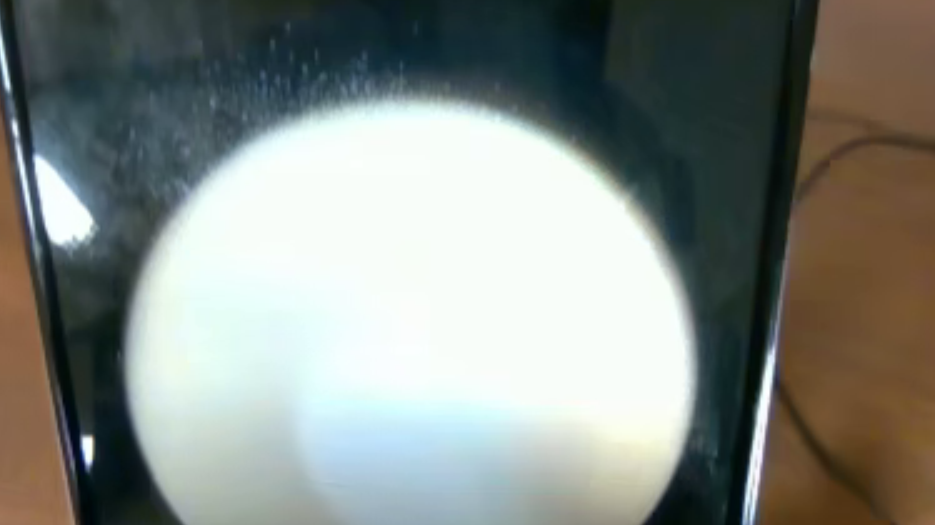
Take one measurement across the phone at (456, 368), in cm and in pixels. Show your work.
True size ≈ 8.0 cm
Opposite edges: (48, 368), (771, 368)
Apparent size = 771 - 48 = 723 px
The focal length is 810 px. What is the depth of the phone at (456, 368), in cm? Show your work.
Depth = focal length × true size / apparent size = 810 × 8.0 / 723 = 9.0 cm
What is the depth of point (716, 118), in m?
0.08
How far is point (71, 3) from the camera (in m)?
0.08
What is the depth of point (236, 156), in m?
0.08
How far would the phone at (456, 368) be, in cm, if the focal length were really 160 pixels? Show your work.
Depth = focal length × true size / apparent size = 160 × 8.0 / 723 = 1.8 cm
